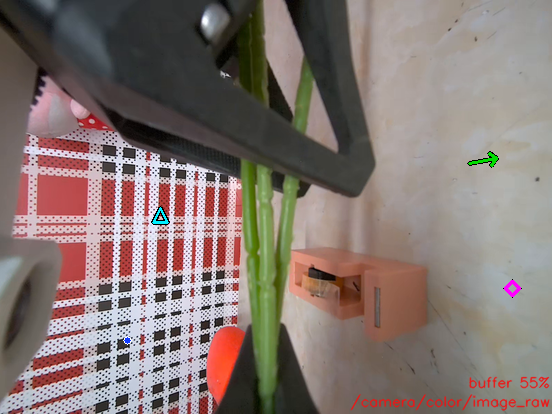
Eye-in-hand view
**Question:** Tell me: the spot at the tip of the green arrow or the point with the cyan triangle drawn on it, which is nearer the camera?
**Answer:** The spot at the tip of the green arrow

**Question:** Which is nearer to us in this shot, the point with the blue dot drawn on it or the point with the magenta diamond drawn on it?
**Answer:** The point with the magenta diamond drawn on it

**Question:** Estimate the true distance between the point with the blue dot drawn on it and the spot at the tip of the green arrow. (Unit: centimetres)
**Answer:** 62.2 cm

